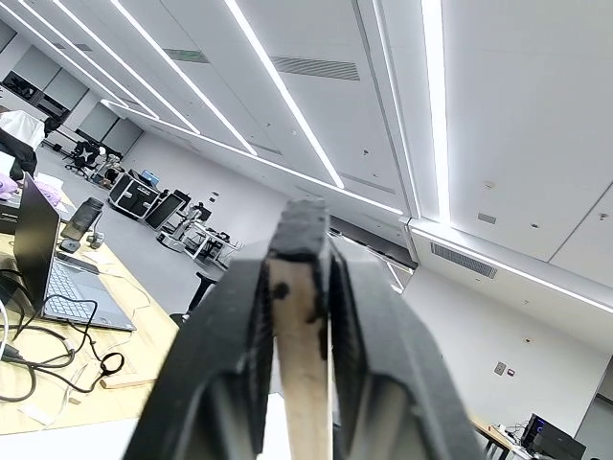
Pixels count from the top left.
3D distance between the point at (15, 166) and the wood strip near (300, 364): 1.265 m
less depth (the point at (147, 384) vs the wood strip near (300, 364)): The wood strip near (300, 364)
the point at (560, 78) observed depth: 1.647 m
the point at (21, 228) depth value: 0.782 m
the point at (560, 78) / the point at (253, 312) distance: 2.356 m
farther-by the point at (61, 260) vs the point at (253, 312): 0.891 m
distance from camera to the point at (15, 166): 0.910 m
